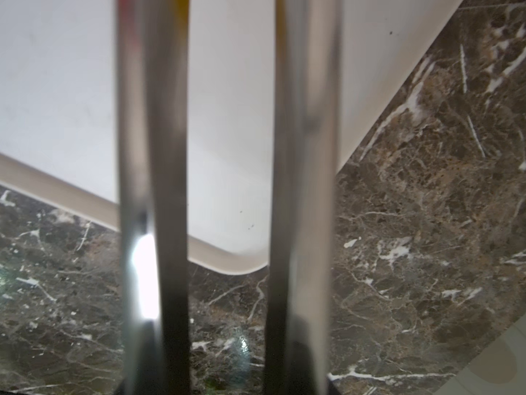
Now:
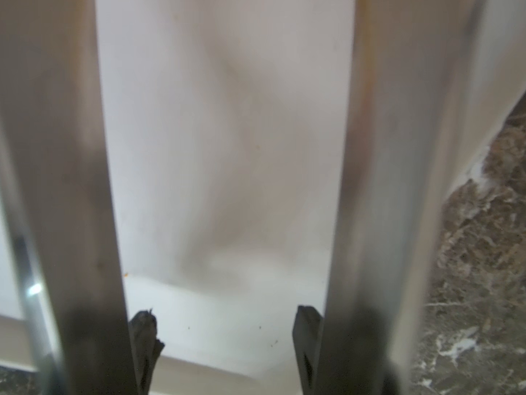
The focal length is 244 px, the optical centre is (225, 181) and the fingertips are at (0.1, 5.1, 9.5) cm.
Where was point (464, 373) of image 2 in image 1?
[399, 277]
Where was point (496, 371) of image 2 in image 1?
[424, 278]
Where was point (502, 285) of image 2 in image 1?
[430, 203]
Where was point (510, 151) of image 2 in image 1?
[439, 88]
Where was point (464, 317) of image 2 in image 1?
[400, 227]
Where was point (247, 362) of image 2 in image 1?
[230, 240]
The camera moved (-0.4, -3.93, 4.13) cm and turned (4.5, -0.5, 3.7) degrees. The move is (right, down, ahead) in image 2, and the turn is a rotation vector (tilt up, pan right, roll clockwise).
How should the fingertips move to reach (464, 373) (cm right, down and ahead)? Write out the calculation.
In image 1: (399, 277)
Lens distortion: small
With the camera's turn undone = (399, 277) rotated by (-4.5, 0.5, -3.7) degrees = (415, 288)
Shift in y = 288 - 373 = -85 px
Pixels from centre = 288 - 181 = 107 px
Depth = (focal length * move down - pixels from centre * move ahead) / shift = (244 * (-3.93) - 107 * 4.13) / (-85) = (-958.92 - 441.91) / (-85) = -1400.83 / (-85) = 16.5 cm
Right of the camera: about 16.3 cm
Down from the camera: about 12.2 cm
From the fingertips = (right, down, depth) - fingertips = (16.3, 12.2, 16.5) - (0.1, 5.1, 9.5) = (16.2, 7.1, 7.0) cm
Is that point where the fingertips would close? no
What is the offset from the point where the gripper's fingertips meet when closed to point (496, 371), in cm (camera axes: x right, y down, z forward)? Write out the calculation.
In image 1: (424, 278)
Lens distortion: small
With the camera's turn undone = (424, 278) rotated by (-4.5, 0.5, -3.7) degrees = (441, 288)
Shift in y = 288 - 371 = -83 px
Pixels from centre = 288 - 181 = 107 px
Depth = (focal length * move down - pixels from centre * move ahead) / shift = (244 * (-3.93) - 107 * 4.13) / (-83) = (-958.92 - 441.91) / (-83) = -1400.83 / (-83) = 16.9 cm
Right of the camera: about 18.8 cm
Down from the camera: about 12.3 cm
From the fingertips = (right, down, depth) - fingertips = (18.8, 12.3, 16.9) - (0.1, 5.1, 9.5) = (18.7, 7.2, 7.4) cm
Is that point where the fingertips would close? no
